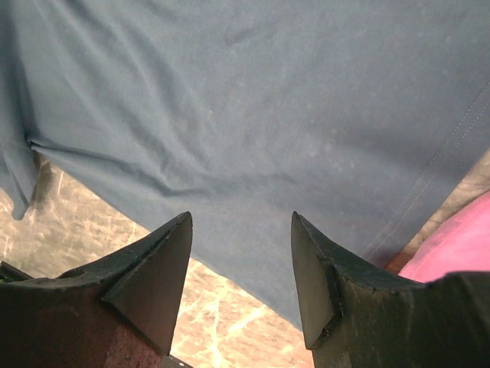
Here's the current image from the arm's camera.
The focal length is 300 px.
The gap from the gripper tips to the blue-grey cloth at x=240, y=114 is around 104 mm.
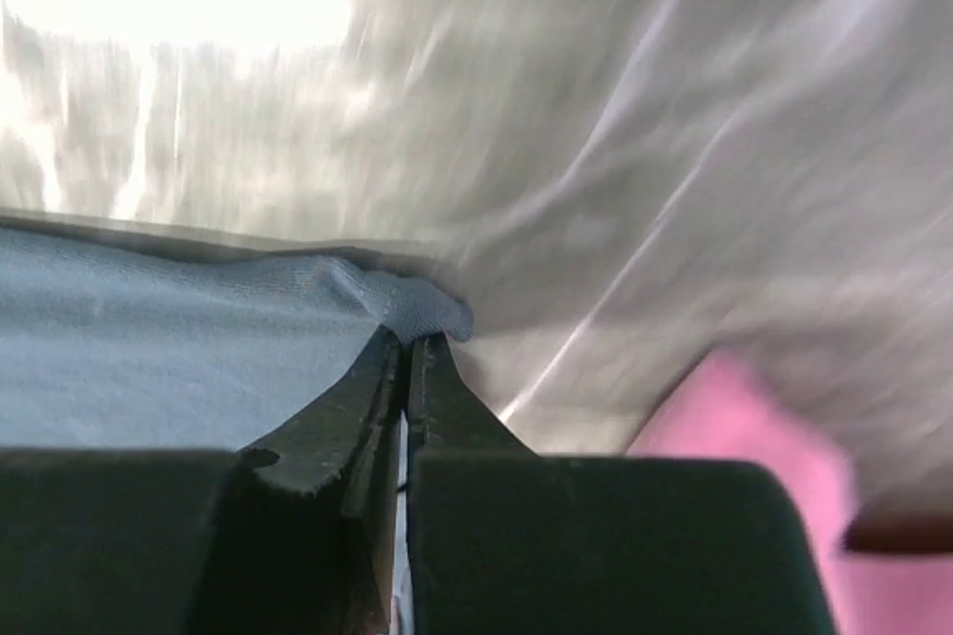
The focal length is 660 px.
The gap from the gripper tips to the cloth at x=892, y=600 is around 152 mm.
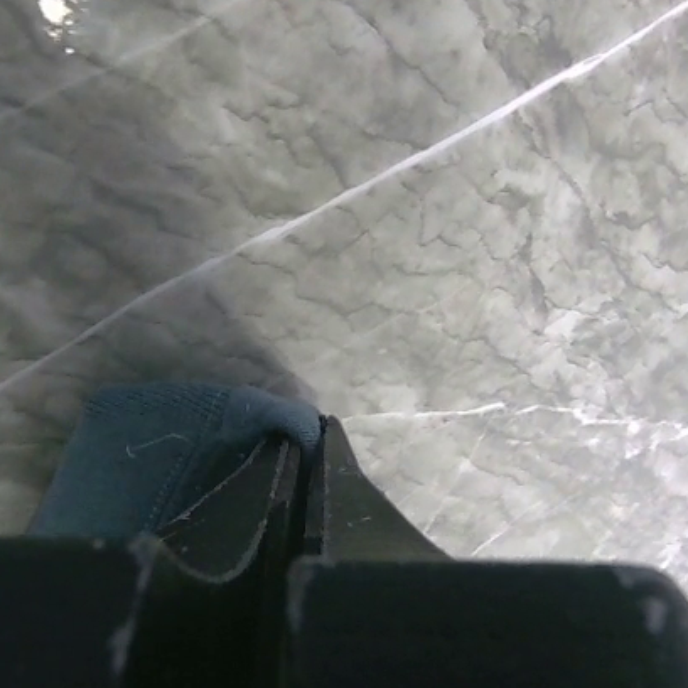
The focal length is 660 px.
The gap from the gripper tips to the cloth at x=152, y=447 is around 37 mm.
